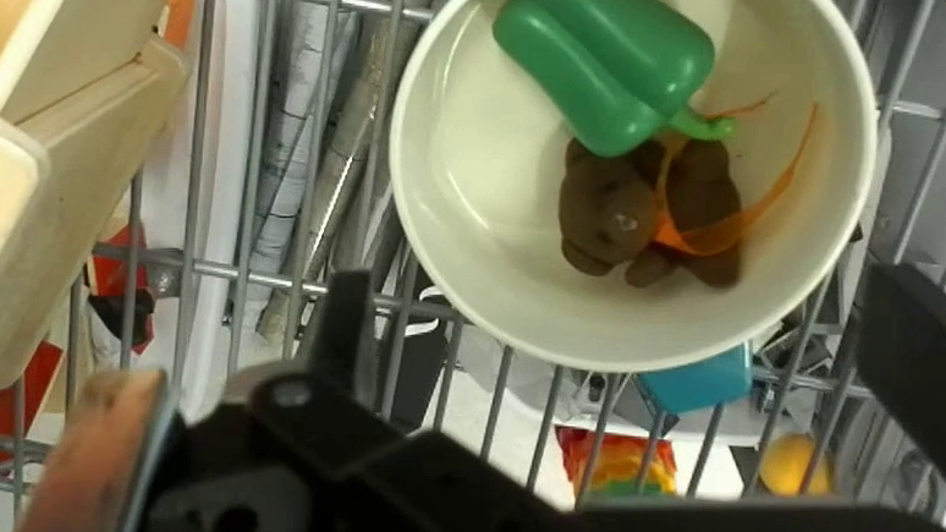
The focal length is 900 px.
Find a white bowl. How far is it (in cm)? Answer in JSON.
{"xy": [480, 132], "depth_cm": 25.9}
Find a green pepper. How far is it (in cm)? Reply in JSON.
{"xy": [611, 50], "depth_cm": 24.1}
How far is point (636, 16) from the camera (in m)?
0.240
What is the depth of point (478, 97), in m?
0.251
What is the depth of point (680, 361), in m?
0.244
